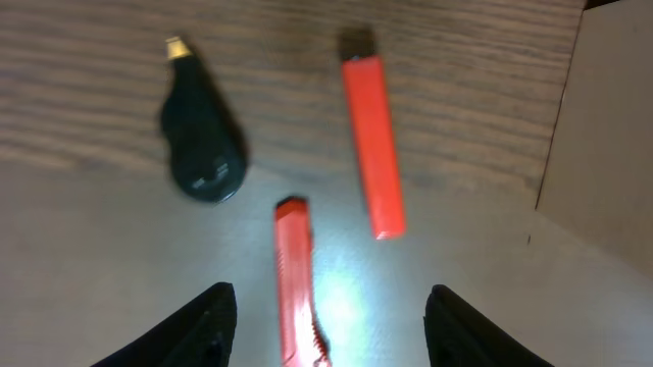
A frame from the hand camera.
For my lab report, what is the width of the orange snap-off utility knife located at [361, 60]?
2.0 cm.
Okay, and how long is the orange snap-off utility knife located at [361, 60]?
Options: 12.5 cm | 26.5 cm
12.5 cm
